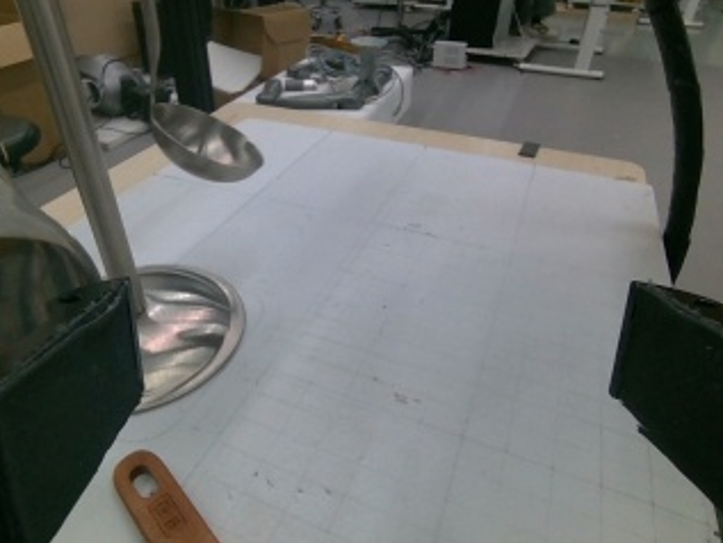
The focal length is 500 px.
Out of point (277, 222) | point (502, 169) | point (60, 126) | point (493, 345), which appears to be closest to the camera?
point (60, 126)

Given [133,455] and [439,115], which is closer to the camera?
[133,455]

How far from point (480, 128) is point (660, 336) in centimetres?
240.2

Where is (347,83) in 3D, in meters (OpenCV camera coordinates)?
(-0.063, -0.824, 2.165)

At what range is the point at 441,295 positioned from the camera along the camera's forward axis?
0.383 m

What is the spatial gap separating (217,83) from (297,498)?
2.489m

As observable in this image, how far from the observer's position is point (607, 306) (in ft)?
1.251

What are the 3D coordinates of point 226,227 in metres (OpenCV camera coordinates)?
(-0.124, -0.041, 0.447)

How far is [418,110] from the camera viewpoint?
2508 millimetres

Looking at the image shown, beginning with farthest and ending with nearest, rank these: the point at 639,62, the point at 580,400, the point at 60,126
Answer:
the point at 639,62
the point at 580,400
the point at 60,126

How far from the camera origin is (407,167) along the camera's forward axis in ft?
1.843

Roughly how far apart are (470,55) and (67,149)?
3434 mm

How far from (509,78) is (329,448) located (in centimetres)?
312.7

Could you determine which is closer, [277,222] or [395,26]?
[277,222]

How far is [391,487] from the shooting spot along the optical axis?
0.840 ft

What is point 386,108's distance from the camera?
7.012 ft

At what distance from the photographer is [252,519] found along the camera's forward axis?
237 mm

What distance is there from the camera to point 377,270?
0.404 m

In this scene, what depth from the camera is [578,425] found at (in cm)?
29.3

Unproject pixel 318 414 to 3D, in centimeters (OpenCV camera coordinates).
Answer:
(-2.6, 8.3, 28.9)

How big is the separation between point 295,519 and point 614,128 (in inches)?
101.31

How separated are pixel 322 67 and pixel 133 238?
2145mm
